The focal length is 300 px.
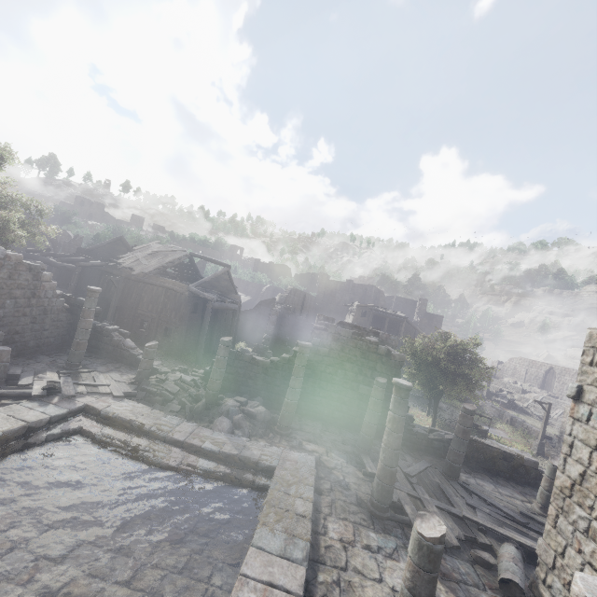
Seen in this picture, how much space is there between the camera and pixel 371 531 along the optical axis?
8125 millimetres

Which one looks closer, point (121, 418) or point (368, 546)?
point (368, 546)

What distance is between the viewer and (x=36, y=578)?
206 inches

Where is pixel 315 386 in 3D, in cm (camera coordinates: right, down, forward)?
(88, 452, 1530)

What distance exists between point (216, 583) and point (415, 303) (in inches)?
2473

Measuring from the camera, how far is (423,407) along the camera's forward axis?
32656 mm

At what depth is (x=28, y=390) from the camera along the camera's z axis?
10336 millimetres

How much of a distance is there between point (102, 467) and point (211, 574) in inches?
178

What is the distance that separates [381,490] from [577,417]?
213 inches

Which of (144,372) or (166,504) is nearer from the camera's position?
(166,504)

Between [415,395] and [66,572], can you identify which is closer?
[66,572]

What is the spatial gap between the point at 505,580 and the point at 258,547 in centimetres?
603

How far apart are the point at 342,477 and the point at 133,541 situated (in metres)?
6.60

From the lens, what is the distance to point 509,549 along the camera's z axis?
8.30m

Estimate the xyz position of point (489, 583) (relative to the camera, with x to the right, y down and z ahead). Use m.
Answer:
(4.73, 7.07, 7.40)

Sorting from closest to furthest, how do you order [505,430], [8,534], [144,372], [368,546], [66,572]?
[66,572], [8,534], [368,546], [144,372], [505,430]

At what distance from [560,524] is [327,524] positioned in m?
5.06

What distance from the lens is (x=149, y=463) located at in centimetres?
927

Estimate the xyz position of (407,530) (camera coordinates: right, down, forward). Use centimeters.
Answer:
(311, 664, 855)

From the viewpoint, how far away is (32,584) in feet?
16.8

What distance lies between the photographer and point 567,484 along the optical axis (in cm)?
569

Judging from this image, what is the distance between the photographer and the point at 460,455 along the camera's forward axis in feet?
39.3

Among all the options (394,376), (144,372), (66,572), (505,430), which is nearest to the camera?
(66,572)
